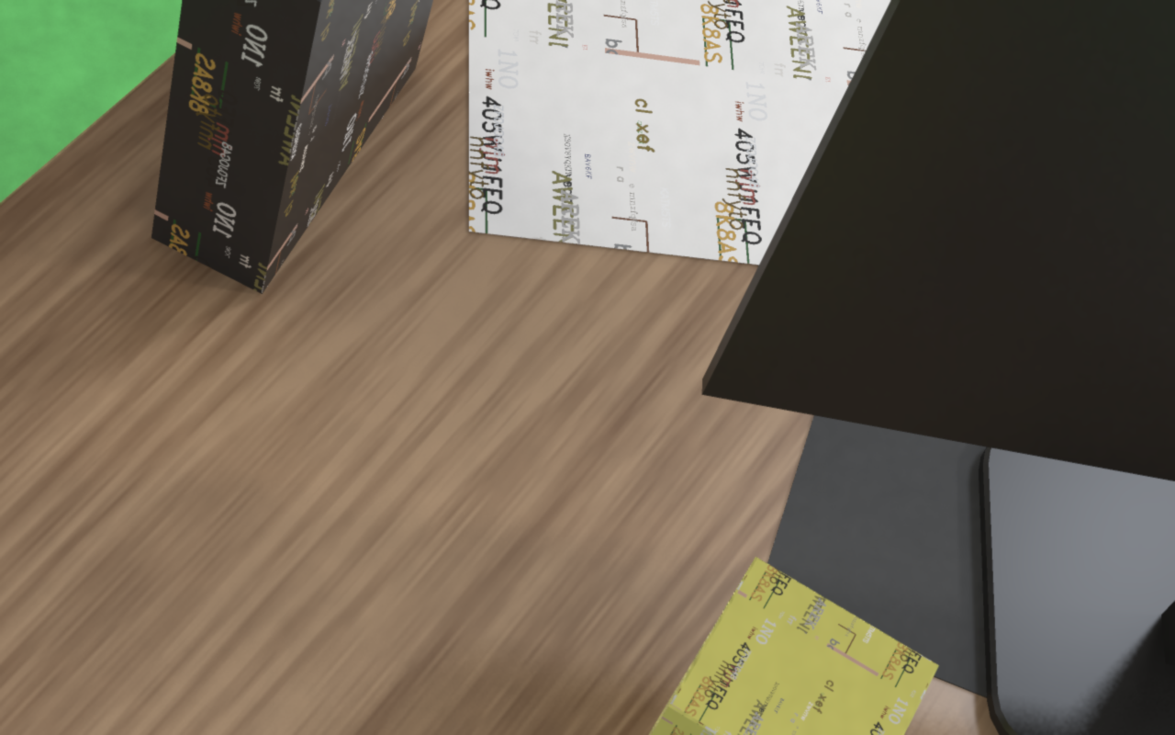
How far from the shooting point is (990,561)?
3.484ft

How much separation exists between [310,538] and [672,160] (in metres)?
0.286

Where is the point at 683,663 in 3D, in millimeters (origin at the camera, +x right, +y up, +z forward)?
(41, -127, 1009)

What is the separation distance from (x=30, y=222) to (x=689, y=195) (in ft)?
1.036

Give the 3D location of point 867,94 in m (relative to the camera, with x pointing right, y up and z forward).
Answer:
(0.094, 0.092, 0.789)

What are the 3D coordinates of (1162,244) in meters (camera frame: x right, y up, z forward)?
(0.207, 0.044, 0.846)

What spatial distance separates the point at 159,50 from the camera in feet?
7.214

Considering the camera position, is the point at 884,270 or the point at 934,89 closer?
the point at 934,89

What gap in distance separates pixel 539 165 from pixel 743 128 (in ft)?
0.370

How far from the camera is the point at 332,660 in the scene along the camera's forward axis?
0.972 metres

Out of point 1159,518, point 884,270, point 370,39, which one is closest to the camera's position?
point 884,270

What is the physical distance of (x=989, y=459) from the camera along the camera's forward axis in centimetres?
109.2

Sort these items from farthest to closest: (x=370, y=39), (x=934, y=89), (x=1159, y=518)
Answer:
(x=1159, y=518)
(x=370, y=39)
(x=934, y=89)

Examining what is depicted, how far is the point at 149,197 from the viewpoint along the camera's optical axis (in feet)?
3.533

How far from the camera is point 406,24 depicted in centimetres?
107.9

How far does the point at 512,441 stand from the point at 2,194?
3.754 ft

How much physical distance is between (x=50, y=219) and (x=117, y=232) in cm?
3.1

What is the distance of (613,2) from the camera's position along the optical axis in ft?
3.964

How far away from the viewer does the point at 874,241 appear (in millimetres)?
855

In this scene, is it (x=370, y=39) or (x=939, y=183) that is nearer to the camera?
(x=939, y=183)

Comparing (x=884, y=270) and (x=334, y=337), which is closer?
(x=884, y=270)

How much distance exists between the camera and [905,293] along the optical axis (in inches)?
34.65

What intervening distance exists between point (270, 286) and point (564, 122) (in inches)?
7.13
